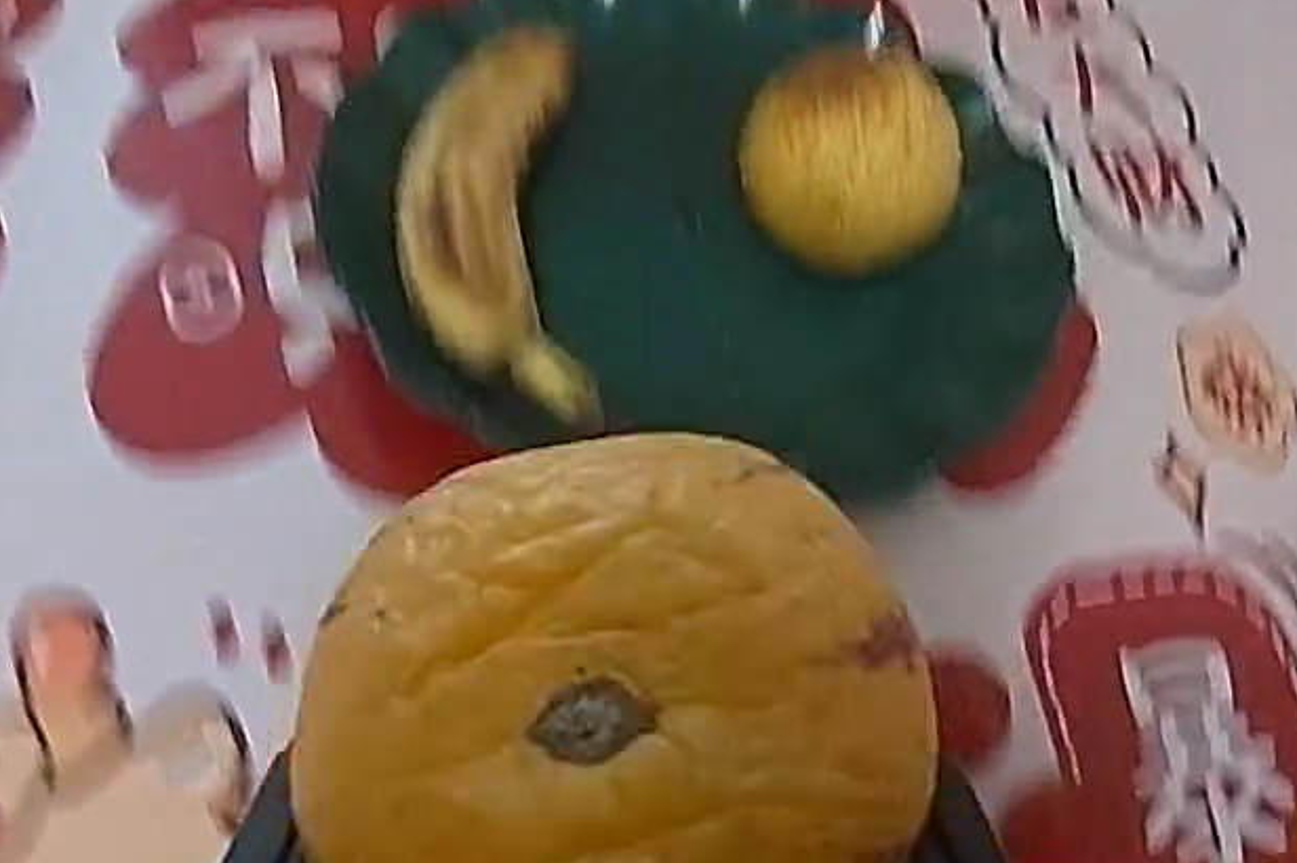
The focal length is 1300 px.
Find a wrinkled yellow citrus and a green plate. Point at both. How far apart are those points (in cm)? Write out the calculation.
Wrinkled yellow citrus: at (855, 158), depth ~ 35.7 cm
Green plate: at (668, 293), depth ~ 38.3 cm
Difference across the image ~ 6.4 cm
Depth difference = 38.3 - 35.7 = 2.6 cm
Total distance = sqrt(difference across the image**2 + depth difference**2) = sqrt(6.4**2 + 2.6**2) = 6.9 cm
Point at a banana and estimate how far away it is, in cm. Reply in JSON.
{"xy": [457, 196], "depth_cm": 35.3}
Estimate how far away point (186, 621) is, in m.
0.32
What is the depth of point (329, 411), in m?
0.36
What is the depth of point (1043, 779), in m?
0.32
